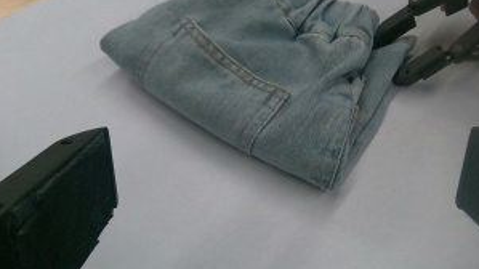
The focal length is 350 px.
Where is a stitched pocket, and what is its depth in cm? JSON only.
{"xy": [188, 71], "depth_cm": 22.8}
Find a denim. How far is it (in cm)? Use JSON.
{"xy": [249, 52], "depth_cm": 23.4}
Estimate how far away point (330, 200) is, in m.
0.217
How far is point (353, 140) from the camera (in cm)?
23.2
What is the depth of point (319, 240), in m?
0.200
